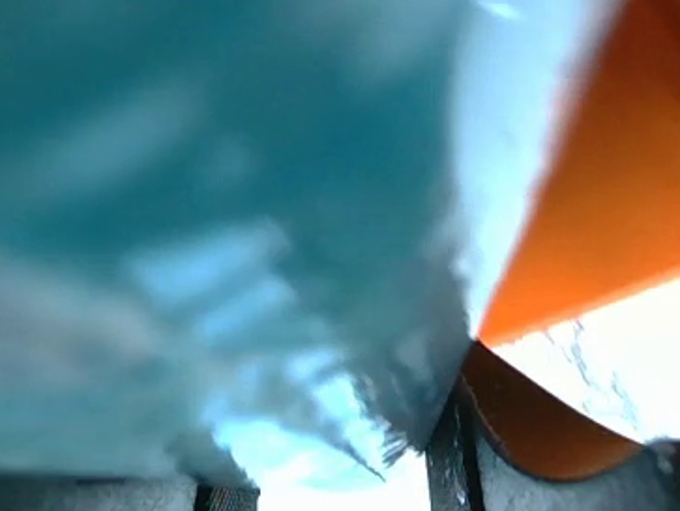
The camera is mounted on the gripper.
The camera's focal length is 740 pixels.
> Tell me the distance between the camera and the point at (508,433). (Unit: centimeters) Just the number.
7.9
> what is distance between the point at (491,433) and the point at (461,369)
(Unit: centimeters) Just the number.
2.3
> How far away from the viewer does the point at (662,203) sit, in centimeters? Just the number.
16.1
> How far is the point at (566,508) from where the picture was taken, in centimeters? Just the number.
4.5
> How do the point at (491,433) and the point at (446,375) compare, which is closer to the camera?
point at (491,433)
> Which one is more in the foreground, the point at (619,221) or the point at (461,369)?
point at (461,369)
